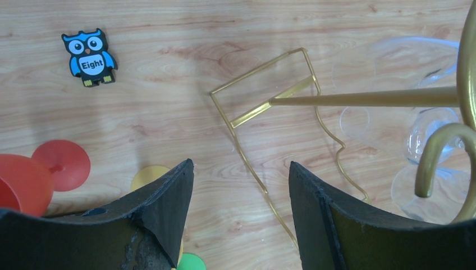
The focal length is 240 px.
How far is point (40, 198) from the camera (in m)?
0.23
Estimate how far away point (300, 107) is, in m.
0.42
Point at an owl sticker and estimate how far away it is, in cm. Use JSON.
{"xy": [93, 64], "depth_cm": 32.0}
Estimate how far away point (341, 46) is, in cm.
41.7
